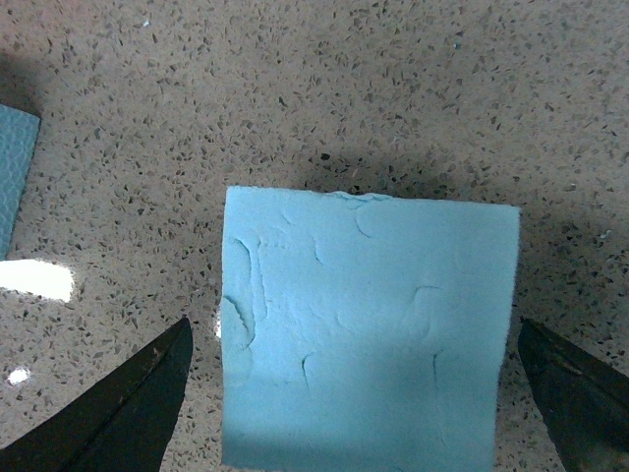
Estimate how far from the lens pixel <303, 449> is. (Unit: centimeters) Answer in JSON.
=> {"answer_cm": 8.0}
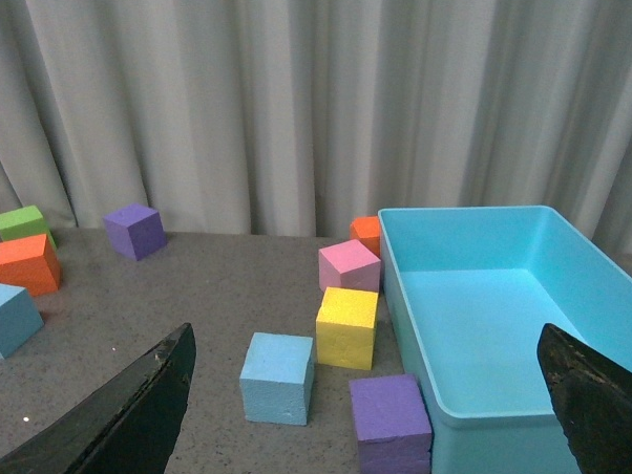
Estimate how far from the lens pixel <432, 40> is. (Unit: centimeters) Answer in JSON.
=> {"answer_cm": 59.2}
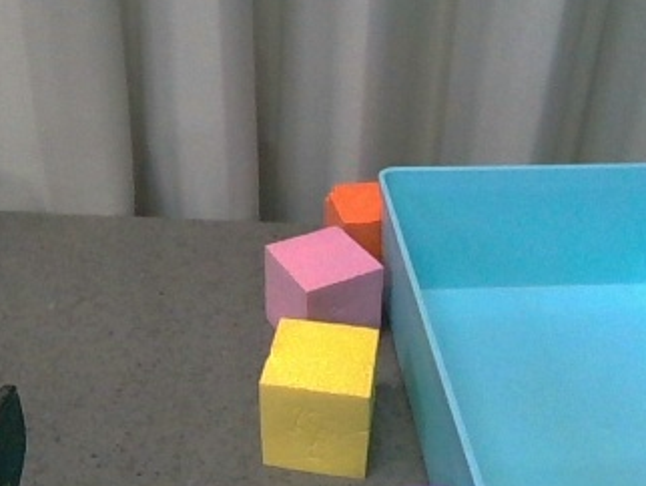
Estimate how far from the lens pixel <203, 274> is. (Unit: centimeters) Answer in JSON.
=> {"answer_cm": 62.5}
